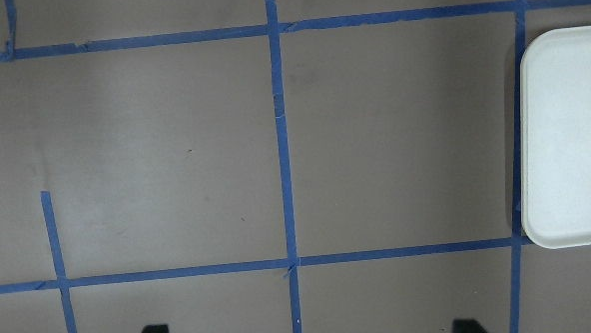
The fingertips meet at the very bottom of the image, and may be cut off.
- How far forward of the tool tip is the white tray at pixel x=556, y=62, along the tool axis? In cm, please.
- 31 cm
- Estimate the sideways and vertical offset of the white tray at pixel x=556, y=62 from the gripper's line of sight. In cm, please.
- right: 26 cm / up: 12 cm
